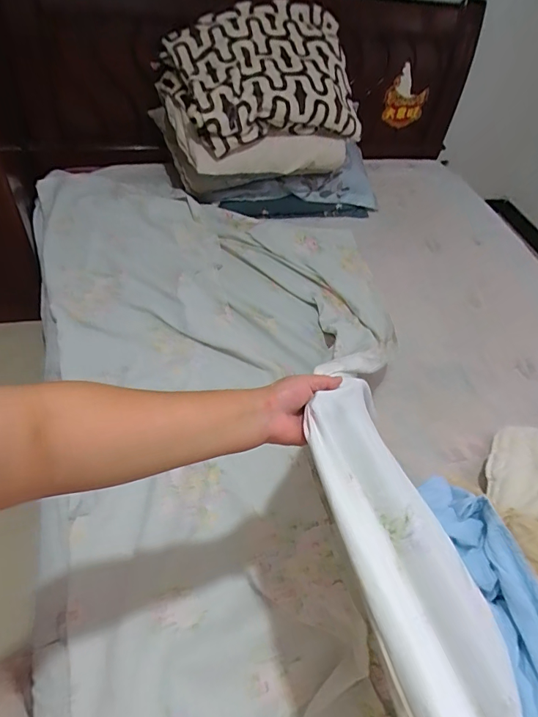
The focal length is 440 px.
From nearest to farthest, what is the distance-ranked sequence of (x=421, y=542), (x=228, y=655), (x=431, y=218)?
(x=421, y=542) → (x=228, y=655) → (x=431, y=218)

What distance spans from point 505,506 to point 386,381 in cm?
39.9

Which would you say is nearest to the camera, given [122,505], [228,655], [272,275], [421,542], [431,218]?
[421,542]

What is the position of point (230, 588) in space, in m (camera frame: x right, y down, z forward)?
(-0.074, 0.438, 0.825)

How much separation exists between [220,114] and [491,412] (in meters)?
1.07

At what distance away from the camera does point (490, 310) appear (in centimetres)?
140.0

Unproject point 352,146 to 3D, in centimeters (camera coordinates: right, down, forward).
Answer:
(26.8, -67.9, 140.5)

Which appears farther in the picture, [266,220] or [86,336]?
[266,220]

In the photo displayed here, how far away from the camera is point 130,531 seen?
0.88 meters

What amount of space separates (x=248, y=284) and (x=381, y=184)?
0.77 metres

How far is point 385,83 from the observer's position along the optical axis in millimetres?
1607

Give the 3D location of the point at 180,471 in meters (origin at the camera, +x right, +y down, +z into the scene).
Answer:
(-0.195, 0.250, 0.954)

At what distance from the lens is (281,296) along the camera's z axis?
130.5cm

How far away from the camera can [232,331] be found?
1.26m

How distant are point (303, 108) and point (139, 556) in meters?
1.19

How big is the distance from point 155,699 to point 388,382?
86.0cm

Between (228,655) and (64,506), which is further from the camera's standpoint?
(64,506)

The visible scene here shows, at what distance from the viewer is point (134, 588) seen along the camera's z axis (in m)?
0.82

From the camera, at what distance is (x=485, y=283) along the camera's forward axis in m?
1.45

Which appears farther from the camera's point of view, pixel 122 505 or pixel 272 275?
pixel 272 275

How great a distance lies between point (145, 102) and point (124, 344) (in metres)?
0.91

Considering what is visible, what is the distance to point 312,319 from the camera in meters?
1.26

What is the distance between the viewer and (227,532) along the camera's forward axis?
35.66 inches
